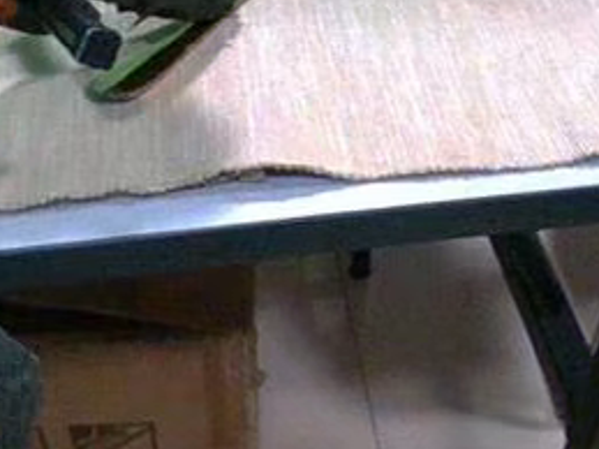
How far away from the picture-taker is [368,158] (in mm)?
295

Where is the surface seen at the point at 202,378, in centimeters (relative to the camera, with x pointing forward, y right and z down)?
(50.1, -5.3, 8.4)

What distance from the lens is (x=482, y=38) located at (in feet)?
1.12

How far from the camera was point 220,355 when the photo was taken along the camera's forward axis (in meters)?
0.50

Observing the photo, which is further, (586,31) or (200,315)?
(200,315)

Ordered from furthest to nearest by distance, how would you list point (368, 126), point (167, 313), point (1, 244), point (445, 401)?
point (445, 401) > point (167, 313) > point (368, 126) > point (1, 244)

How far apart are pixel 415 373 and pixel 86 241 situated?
2.528 ft

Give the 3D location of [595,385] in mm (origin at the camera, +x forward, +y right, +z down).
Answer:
(451, 143, 78)

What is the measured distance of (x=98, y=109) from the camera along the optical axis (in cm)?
31.3

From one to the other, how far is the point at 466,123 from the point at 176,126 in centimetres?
9.4

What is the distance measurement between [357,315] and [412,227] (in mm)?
784

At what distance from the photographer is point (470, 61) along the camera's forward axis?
0.33m

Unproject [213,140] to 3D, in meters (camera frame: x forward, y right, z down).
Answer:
(0.302, -0.028, -0.026)

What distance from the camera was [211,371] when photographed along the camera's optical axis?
500 mm

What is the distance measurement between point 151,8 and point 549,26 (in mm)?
143

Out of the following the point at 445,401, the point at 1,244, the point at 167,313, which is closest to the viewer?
the point at 1,244

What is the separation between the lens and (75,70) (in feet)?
1.08

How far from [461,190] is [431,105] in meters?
0.04

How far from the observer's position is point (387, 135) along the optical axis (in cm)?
30.3

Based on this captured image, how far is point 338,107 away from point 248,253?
0.209 feet

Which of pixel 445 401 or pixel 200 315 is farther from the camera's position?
pixel 445 401

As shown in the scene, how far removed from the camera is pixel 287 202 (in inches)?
11.08
